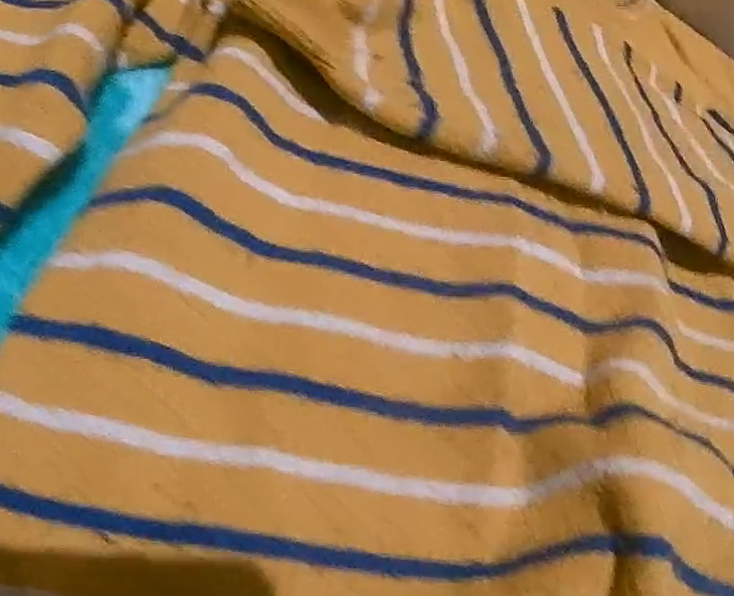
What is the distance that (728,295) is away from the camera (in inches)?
8.78

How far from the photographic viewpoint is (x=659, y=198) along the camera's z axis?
0.215m

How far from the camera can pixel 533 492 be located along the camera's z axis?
0.493ft

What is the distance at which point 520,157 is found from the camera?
0.203 meters

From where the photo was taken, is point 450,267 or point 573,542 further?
point 450,267

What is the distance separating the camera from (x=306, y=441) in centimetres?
14.0

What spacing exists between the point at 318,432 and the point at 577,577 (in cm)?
7.5

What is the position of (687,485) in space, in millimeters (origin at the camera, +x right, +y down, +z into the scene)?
(94, 46, 155)

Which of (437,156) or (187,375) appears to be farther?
(437,156)

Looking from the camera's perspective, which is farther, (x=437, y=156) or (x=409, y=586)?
(x=437, y=156)

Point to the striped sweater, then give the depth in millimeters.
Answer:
(399, 404), 152 millimeters

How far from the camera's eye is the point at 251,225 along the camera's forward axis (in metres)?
0.162

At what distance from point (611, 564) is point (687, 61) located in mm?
303

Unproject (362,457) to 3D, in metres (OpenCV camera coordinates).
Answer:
(-0.001, 0.037, 0.142)

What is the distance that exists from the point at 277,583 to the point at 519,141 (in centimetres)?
16.1

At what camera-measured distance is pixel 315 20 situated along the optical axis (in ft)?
0.638

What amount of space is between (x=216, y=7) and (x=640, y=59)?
0.715ft

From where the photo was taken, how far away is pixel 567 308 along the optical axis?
0.610 feet
